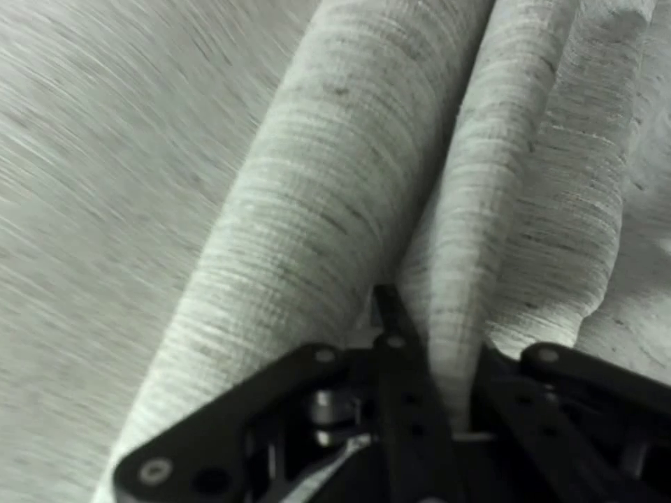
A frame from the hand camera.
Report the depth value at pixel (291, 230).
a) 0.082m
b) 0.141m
b
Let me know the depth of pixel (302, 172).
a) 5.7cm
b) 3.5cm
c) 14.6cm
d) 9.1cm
c
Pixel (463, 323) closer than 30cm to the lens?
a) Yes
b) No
a
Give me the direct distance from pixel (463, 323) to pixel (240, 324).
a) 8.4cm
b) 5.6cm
b
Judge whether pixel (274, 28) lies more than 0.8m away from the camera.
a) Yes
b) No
b
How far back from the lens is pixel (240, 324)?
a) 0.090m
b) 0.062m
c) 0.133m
c
